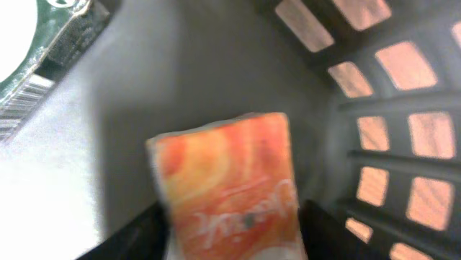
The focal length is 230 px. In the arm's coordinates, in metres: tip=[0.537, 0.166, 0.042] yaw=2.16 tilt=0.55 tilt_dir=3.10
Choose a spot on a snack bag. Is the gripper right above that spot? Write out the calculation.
Snack bag: at (223, 167)
Going straight down, the gripper lands at: (229, 213)
Offset right in the image ≈ -0.006 m
Offset up in the image ≈ 0.021 m
Image right, in the arm's axes = (cos(yaw), sin(yaw)) = (cos(2.16), sin(2.16)) = (-0.556, 0.831)
Image up, in the arm's axes = (-sin(yaw), cos(yaw)) = (-0.831, -0.556)
Move = offset right · image right + offset up · image up = -0.006 · (-0.556, 0.831) + 0.021 · (-0.831, -0.556) = (-0.014, -0.017) m
Target = tip + move = (0.537, 0.166) + (-0.014, -0.017) = (0.523, 0.149) m
Length of the move = √((-0.014)² + (-0.017)²) = 0.022 m
Lined up (within 0.02 m)? 0.022 ≥ 0.02, so no
